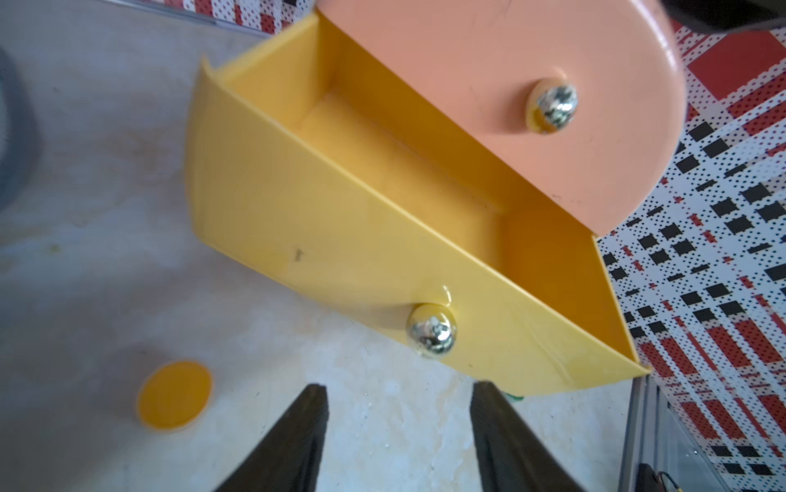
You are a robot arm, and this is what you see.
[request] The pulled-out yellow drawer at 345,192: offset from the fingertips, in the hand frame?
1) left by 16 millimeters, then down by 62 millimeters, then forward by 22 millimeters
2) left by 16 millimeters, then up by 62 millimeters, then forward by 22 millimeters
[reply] 2)
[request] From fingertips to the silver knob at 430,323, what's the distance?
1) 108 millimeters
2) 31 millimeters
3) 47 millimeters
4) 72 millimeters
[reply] 2)
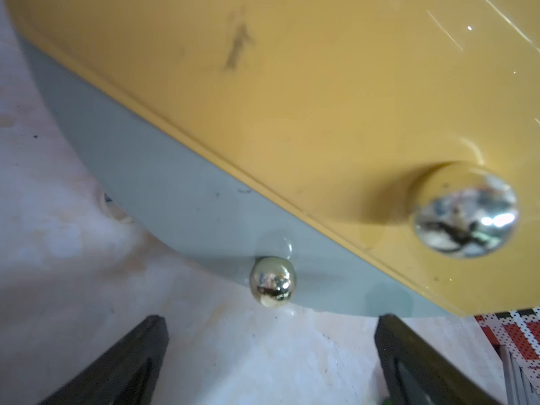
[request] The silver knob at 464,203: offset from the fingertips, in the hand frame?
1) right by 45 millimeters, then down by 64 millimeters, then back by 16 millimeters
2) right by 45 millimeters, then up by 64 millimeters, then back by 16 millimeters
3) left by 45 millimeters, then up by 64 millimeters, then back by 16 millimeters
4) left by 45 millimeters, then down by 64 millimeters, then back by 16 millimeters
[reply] 2)
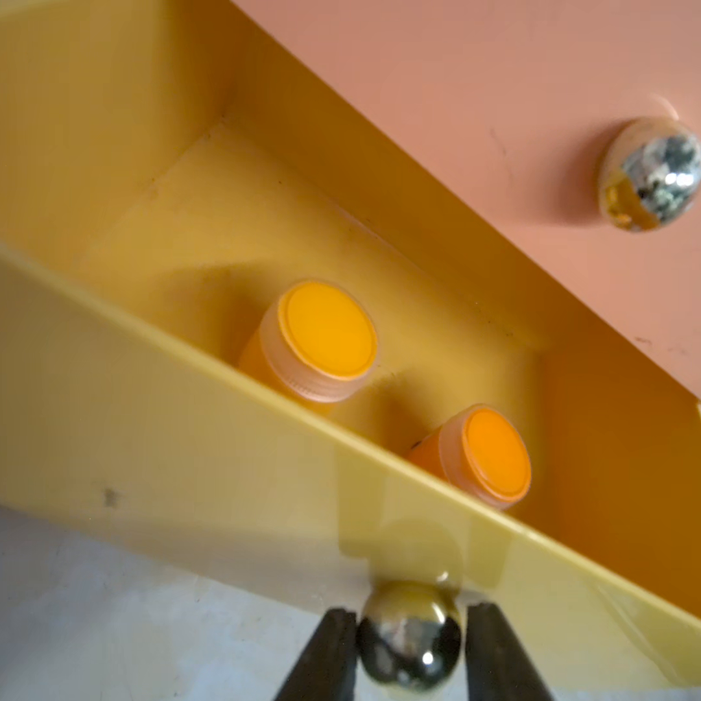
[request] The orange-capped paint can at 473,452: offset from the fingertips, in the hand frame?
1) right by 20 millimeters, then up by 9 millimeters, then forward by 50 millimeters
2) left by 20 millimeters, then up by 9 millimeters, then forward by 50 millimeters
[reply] 1)
